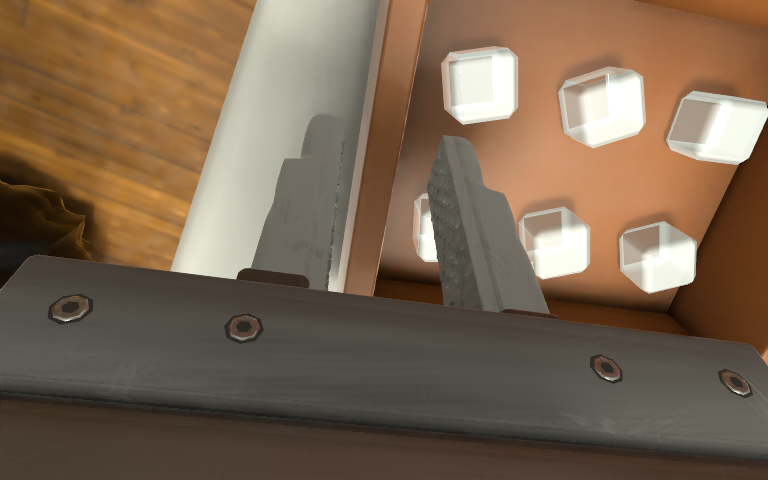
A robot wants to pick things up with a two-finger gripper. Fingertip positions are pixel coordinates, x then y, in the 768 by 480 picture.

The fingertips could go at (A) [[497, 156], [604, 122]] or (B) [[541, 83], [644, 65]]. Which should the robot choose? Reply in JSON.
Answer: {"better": "B", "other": "finger_hits_object"}

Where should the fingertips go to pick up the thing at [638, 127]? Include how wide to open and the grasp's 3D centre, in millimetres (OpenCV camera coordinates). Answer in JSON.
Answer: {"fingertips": [[537, 121], [648, 86]], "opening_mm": 50, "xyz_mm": [93, -60, 207]}

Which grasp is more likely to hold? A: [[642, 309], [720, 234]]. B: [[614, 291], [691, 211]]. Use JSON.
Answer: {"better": "B", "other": "slips"}

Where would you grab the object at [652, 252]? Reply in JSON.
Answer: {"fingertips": [[602, 287], [693, 208]]}

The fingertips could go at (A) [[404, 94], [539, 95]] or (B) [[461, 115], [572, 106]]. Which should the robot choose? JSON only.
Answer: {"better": "A", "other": "finger_hits_object"}

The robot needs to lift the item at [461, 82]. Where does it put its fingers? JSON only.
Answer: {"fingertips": [[416, 88], [530, 78]]}

